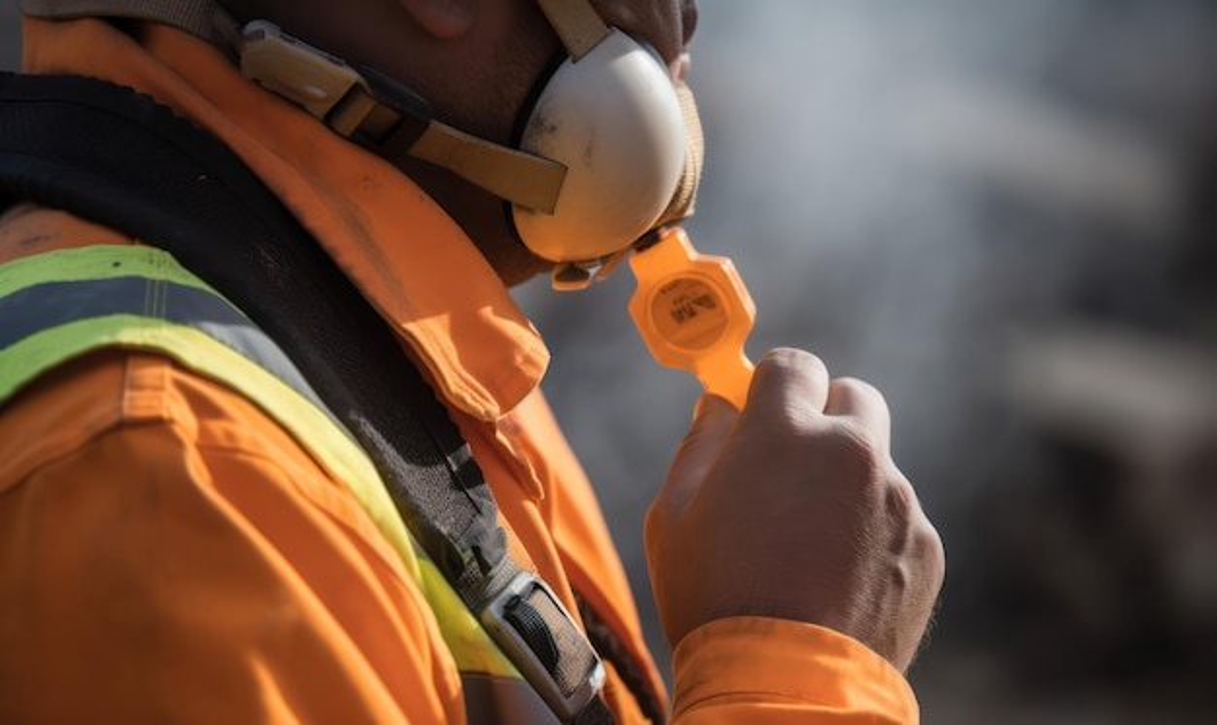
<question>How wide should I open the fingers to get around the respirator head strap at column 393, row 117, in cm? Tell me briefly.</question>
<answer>roughly 2.3cm</answer>
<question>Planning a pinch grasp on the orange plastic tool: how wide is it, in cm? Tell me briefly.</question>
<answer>Something like 4.4cm.</answer>
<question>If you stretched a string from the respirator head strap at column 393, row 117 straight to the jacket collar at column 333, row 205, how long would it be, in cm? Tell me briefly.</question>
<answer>approx 4.3cm</answer>
